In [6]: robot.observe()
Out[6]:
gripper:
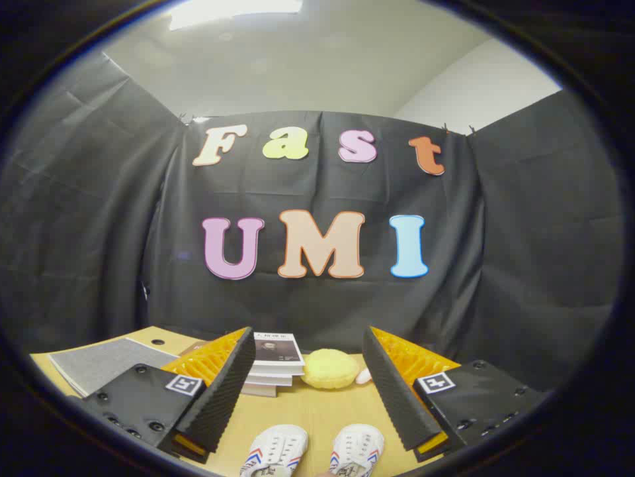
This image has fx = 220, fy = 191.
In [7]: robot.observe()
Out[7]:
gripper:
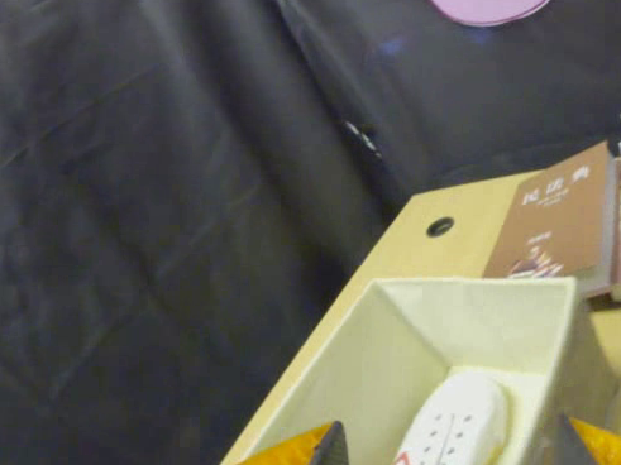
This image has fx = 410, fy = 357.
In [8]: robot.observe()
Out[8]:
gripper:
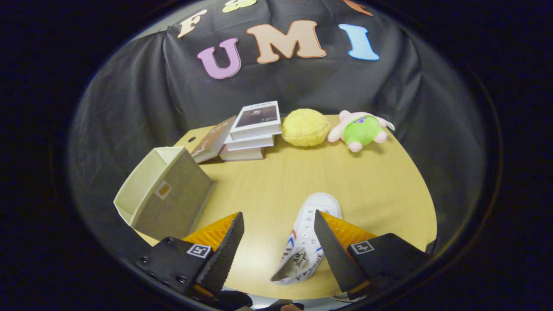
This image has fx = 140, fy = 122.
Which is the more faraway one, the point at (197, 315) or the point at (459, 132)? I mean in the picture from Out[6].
The point at (459, 132).
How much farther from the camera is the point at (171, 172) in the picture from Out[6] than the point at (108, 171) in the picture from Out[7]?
22.2 cm.
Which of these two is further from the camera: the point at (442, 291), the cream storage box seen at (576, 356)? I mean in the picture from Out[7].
The point at (442, 291).
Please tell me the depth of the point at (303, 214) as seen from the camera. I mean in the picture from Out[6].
96.7 cm.
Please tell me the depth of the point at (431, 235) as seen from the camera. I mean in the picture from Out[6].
93.6 cm.
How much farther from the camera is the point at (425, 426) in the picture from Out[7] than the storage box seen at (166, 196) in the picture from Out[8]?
9.6 cm.
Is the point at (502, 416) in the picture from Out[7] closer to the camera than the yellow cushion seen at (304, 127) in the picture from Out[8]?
Yes.
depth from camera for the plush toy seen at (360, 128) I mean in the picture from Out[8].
38.1 cm.
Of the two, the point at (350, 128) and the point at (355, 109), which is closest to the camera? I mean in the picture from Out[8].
The point at (350, 128).
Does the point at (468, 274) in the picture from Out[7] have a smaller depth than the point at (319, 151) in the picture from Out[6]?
Yes.
